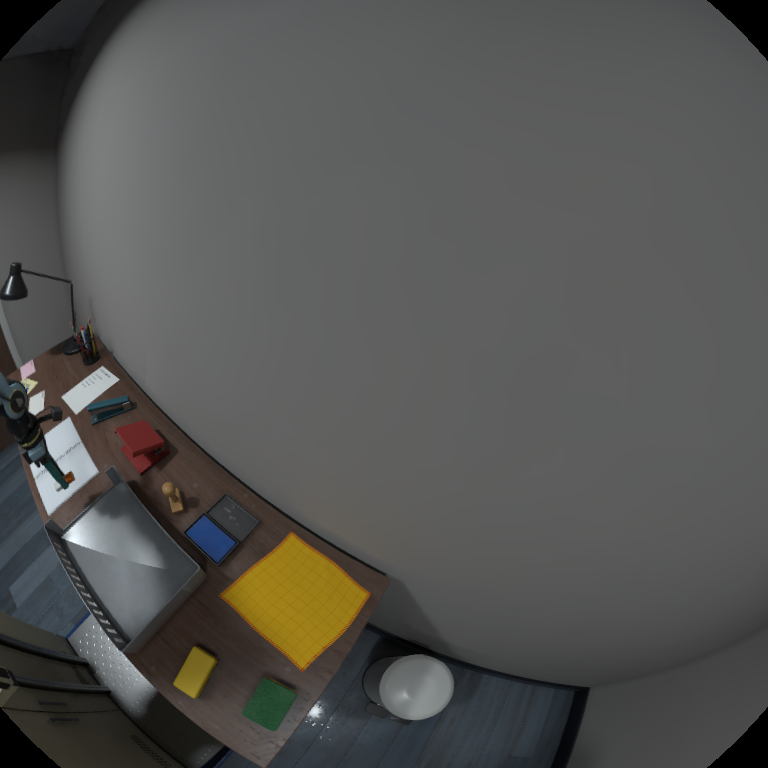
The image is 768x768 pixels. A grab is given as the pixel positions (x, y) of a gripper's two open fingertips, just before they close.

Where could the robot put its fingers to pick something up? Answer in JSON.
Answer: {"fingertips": [[249, 690], [293, 713]]}

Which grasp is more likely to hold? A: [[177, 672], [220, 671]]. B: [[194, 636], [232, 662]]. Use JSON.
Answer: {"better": "A", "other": "slips"}

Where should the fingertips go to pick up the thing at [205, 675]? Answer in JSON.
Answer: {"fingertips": [[182, 662], [214, 683]]}

